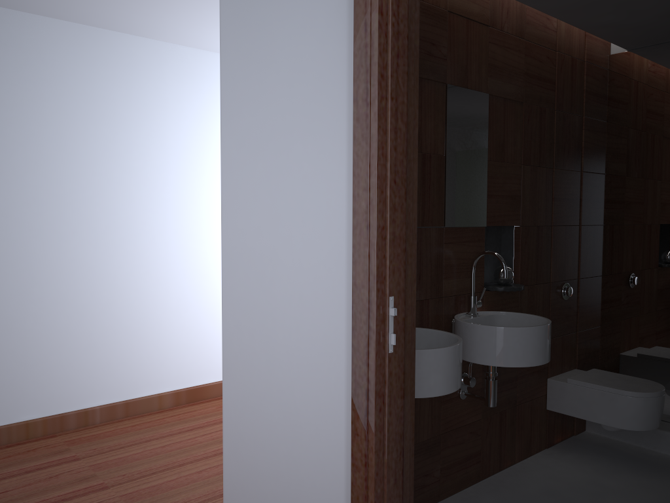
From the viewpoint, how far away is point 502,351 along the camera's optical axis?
94.1 inches

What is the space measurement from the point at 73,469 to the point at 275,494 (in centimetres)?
170

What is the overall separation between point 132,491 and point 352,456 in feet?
5.82

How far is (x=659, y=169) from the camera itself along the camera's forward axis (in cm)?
337

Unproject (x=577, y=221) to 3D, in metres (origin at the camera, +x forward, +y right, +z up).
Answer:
(3.41, 1.43, 0.18)

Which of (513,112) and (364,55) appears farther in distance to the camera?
(513,112)

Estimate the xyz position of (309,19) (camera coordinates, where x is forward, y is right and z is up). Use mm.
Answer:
(1608, -72, 643)

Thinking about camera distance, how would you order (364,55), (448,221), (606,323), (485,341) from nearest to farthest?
1. (364,55)
2. (485,341)
3. (448,221)
4. (606,323)

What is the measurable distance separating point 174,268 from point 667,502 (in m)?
3.12

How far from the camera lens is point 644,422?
294cm

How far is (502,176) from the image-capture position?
290cm

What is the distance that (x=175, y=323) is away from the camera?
400 centimetres

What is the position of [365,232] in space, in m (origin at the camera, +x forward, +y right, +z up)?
(1.39, 0.07, 0.05)

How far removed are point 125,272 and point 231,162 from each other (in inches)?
83.5

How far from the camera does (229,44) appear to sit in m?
1.93

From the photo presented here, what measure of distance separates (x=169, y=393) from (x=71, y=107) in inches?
76.7

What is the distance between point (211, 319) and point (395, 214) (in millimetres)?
3036

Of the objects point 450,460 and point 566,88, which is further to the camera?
point 566,88

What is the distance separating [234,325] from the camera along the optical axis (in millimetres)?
1969

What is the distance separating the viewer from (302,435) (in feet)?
5.57

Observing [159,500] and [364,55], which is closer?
[364,55]

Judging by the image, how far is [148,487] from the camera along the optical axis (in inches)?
111

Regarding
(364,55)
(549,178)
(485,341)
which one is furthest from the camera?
(549,178)
